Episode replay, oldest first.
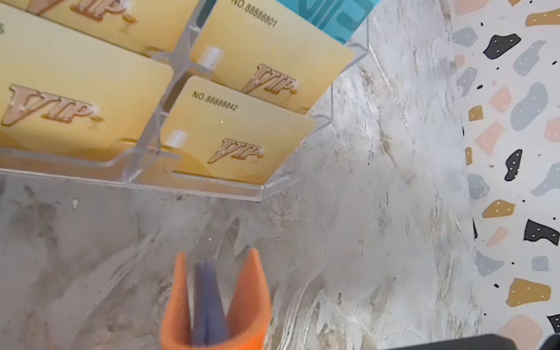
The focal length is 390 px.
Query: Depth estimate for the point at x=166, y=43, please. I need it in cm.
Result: 14.9 centimeters
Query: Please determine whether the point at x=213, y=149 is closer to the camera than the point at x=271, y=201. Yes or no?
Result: yes
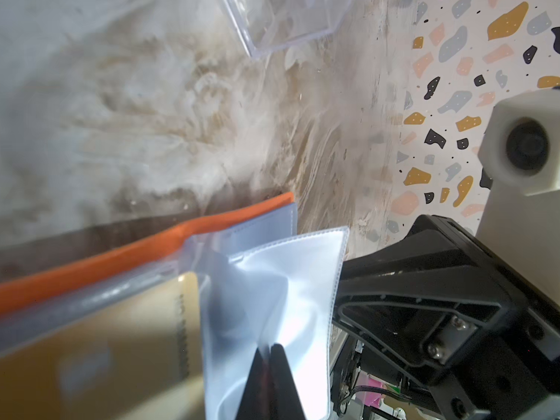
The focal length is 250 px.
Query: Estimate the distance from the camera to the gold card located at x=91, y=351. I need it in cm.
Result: 4.8 centimeters
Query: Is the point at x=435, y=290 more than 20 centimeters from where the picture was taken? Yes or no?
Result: no
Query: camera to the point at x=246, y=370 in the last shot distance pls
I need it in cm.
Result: 10.3 centimeters
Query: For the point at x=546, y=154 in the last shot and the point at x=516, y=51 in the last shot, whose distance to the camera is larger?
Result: the point at x=516, y=51 in the last shot
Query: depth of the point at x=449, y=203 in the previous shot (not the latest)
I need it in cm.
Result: 54.7 centimeters
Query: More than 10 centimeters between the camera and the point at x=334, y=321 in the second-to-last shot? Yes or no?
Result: yes
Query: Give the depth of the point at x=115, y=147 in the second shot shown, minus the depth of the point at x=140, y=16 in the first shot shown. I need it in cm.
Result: -7.7 centimeters
